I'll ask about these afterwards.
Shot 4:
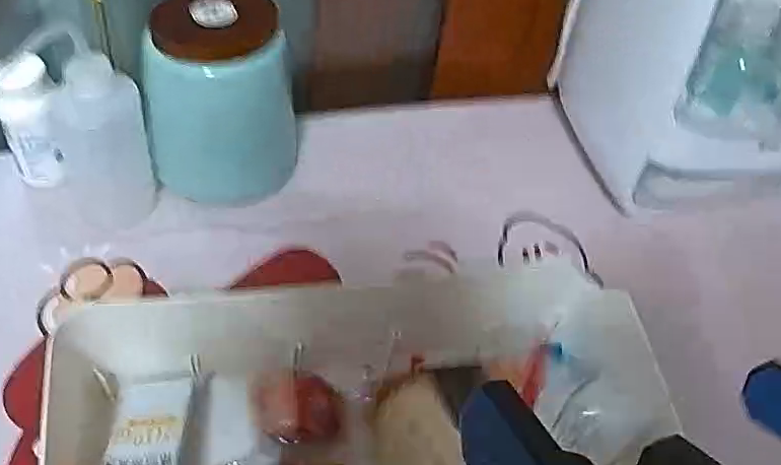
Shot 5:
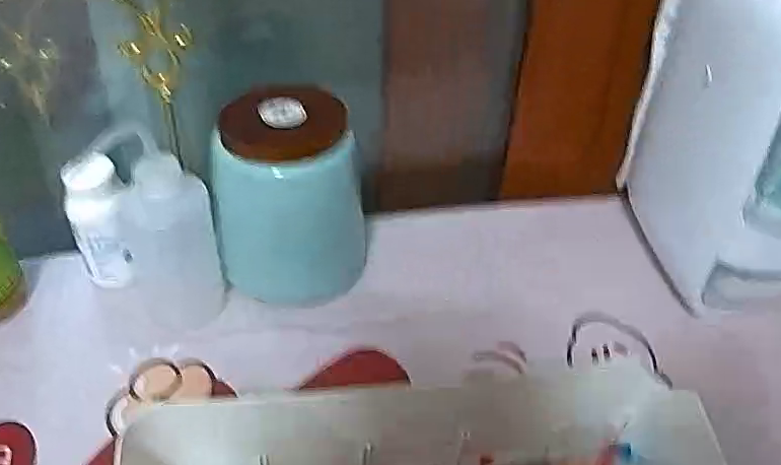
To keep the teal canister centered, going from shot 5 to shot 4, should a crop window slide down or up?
up
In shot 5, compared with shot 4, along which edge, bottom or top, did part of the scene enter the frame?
top
